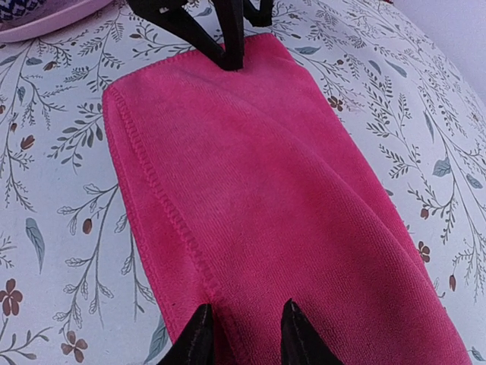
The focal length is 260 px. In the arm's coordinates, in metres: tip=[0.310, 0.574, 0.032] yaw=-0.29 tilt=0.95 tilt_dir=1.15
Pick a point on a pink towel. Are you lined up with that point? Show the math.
Pink towel: at (259, 208)
Where the gripper would land, going straight down: (244, 312)
Offset right in the picture ≈ 0.008 m
Offset up in the picture ≈ 0.048 m
Picture right, in the arm's axes = (cos(yaw), sin(yaw)) = (cos(-0.29), sin(-0.29)) = (0.958, -0.286)
Picture up, in the arm's axes = (-sin(yaw), cos(yaw)) = (0.286, 0.958)
Move = offset right × picture right + offset up × picture up = 0.008 × (0.958, -0.286) + 0.048 × (0.286, 0.958) = (0.021, 0.044) m
New position = tip + move = (0.310, 0.574) + (0.021, 0.044) = (0.331, 0.618) m
Length of the move = √(0.021² + 0.044²) = 0.049 m
Lined up (within 0.02 m)? 0.049 ≥ 0.02, so no
